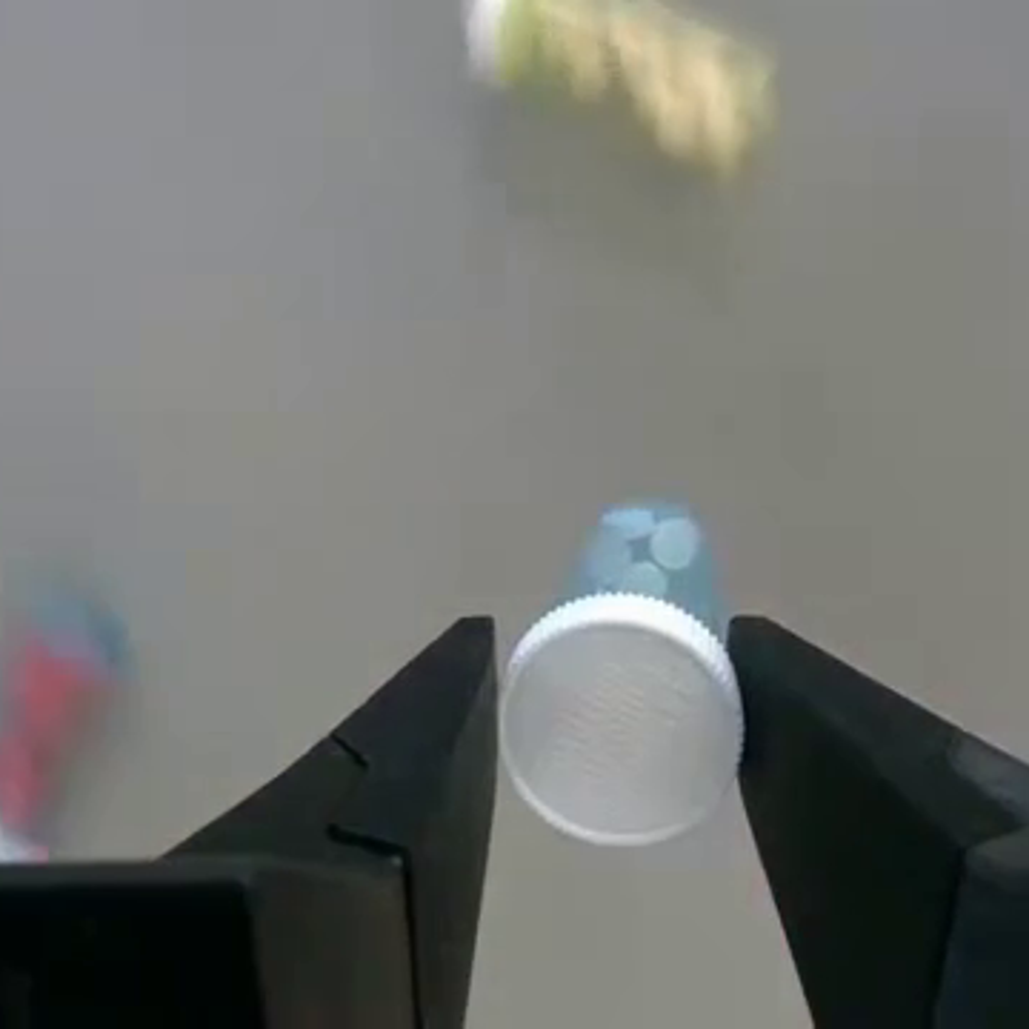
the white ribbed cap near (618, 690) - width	2.3 centimeters.
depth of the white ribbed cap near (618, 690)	9.1 centimeters.
